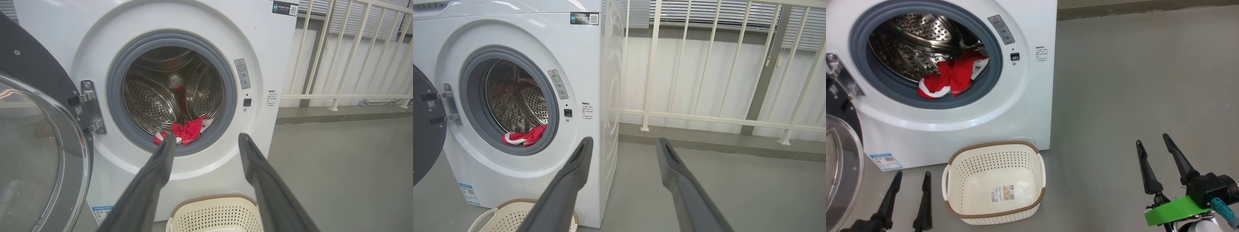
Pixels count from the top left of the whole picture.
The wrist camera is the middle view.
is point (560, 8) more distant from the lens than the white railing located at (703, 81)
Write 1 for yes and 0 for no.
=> 0
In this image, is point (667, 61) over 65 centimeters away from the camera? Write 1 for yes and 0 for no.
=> 1
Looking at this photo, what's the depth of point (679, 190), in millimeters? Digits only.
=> 72
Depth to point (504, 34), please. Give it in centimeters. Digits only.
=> 40.8
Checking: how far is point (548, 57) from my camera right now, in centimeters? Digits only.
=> 41.4
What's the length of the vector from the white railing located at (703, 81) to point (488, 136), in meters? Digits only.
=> 1.380
